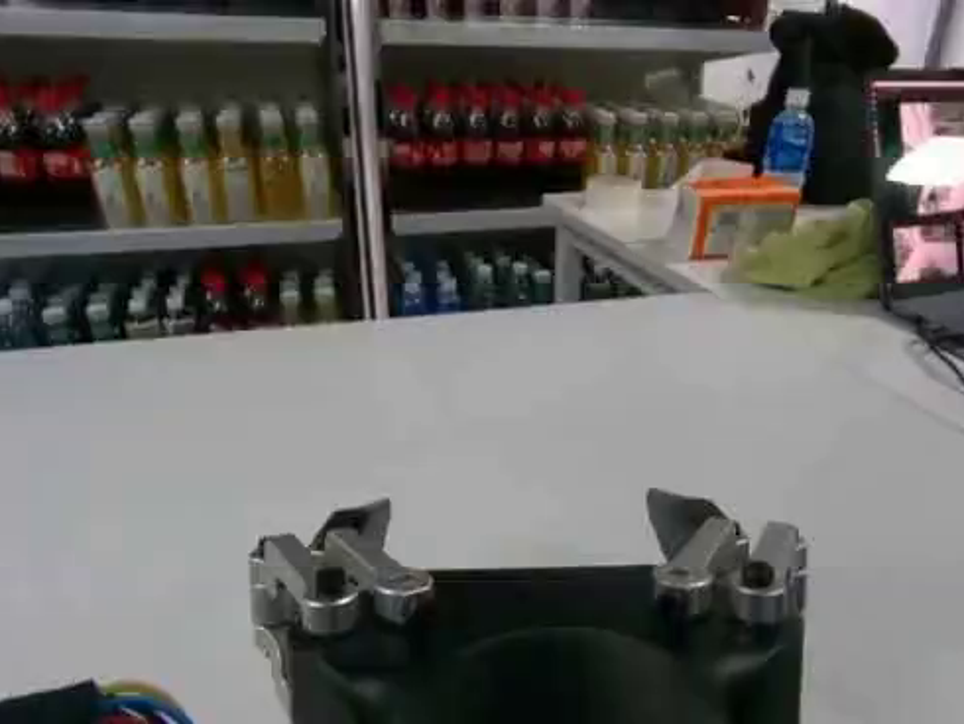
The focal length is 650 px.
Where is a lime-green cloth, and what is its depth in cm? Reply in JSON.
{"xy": [817, 260], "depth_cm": 73.1}
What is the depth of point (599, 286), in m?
1.53
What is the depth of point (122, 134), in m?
1.19
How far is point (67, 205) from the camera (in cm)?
120.0
